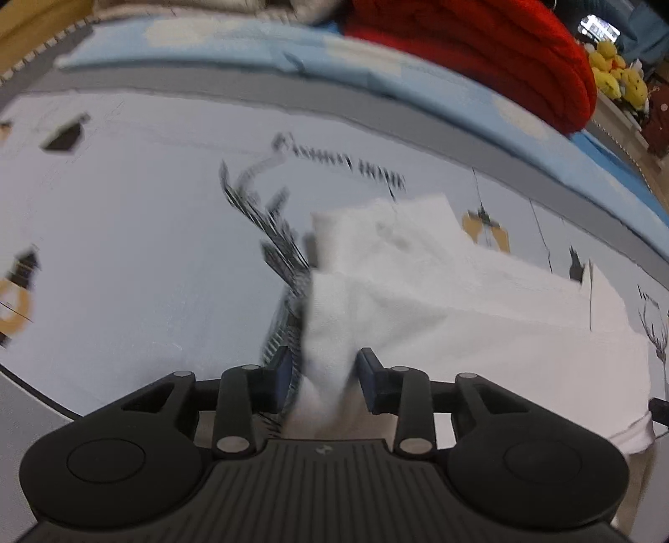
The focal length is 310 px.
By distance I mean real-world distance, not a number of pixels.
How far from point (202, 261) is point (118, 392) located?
0.344 feet

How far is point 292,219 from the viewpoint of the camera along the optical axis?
0.762 ft

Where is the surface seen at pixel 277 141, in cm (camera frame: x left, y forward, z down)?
(4.6, 27.0, -13.0)

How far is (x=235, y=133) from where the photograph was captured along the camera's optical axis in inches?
10.45

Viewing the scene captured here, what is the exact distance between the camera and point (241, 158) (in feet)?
0.822

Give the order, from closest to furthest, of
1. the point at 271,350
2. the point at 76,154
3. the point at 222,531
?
the point at 222,531 → the point at 271,350 → the point at 76,154

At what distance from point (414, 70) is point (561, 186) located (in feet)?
1.004

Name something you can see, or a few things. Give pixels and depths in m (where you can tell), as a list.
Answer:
- light blue mat (250, 50): 0.334 m
- folded red knit (480, 50): 0.403 m
- small white garment (439, 292)

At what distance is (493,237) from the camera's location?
27.8 cm

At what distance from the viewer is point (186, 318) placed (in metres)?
0.181

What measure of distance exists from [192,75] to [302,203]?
0.849 ft

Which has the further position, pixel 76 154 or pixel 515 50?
pixel 515 50

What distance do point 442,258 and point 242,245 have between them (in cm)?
15.2

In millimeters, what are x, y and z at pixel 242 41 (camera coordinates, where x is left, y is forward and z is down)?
(122, 342, -347)

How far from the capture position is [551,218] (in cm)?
33.4

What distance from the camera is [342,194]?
0.255 m

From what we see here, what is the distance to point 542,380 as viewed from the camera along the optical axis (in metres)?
0.216

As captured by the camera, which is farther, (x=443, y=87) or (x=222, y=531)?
(x=443, y=87)
